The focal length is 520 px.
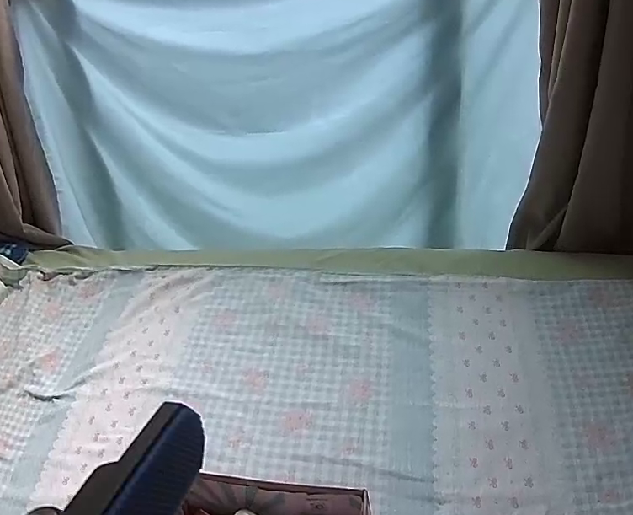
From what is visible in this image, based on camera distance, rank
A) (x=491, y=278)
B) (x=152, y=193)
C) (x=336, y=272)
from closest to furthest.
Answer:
(x=491, y=278), (x=336, y=272), (x=152, y=193)

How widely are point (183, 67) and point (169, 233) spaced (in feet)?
1.53

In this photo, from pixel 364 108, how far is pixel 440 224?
0.35 metres

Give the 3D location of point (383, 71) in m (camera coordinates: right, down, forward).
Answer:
(0.133, -0.399, 1.049)

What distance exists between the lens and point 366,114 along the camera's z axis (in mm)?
1110

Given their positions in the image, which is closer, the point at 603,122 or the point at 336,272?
the point at 603,122

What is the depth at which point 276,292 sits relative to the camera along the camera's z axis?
969mm

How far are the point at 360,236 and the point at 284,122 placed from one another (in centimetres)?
34.5

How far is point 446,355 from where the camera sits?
79.2cm

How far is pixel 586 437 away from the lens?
0.62 m

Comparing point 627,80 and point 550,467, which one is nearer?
point 550,467

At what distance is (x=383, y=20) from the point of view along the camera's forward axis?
988 millimetres

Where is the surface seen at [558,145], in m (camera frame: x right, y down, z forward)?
(0.436, -0.209, 0.853)

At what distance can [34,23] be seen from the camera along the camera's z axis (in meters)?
1.10

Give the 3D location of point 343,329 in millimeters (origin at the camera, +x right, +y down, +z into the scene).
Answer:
(45, 122, 874)

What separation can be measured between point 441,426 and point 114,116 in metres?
1.07

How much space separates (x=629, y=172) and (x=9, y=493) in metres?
1.24

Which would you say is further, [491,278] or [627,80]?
[491,278]

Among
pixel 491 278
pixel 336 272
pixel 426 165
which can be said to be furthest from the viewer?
pixel 426 165

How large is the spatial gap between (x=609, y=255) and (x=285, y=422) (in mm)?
716

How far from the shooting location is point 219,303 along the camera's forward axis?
0.97 m

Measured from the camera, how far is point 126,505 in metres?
0.08

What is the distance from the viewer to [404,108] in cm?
108.7
